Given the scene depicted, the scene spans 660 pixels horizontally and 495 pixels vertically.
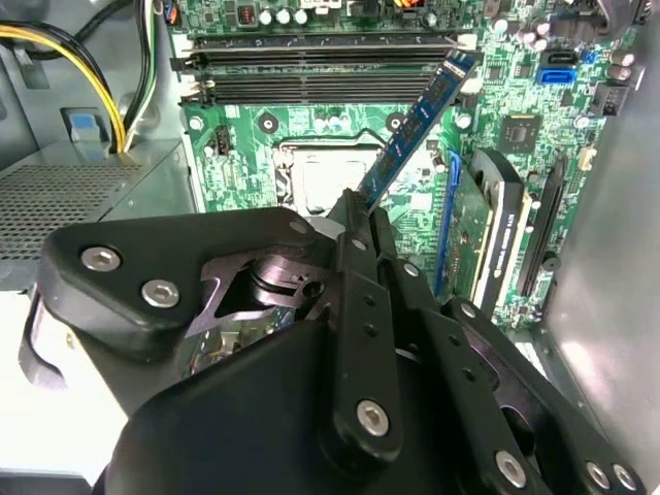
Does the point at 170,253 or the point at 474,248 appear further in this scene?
the point at 474,248

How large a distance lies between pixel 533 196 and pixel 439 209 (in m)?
0.057

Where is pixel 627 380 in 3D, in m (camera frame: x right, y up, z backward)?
(0.161, -0.073, -0.218)

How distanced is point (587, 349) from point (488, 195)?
13.8cm

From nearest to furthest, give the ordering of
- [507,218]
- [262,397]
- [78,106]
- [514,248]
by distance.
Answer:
1. [262,397]
2. [507,218]
3. [514,248]
4. [78,106]

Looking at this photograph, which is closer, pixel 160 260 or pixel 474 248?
pixel 160 260

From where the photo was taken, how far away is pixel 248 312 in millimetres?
110

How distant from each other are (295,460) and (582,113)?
0.247m

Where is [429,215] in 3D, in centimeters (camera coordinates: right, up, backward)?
(6.7, 1.9, -27.0)

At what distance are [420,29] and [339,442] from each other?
0.682 feet

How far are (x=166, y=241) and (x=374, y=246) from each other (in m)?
0.079

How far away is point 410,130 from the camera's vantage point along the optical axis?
6.21 inches

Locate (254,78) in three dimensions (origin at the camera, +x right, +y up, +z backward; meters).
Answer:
(-0.041, 0.091, -0.225)

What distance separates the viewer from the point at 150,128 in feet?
0.843

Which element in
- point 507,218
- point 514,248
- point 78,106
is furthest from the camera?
point 78,106

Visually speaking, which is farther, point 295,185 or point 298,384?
point 295,185

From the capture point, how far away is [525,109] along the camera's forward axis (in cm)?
22.9

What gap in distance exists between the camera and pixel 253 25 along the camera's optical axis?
0.675ft

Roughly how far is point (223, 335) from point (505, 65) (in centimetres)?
25.5

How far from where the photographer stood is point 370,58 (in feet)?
0.705

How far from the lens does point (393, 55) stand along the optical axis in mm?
214

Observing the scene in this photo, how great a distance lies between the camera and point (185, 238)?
0.089 meters

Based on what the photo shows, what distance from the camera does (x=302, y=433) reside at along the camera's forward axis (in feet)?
0.214
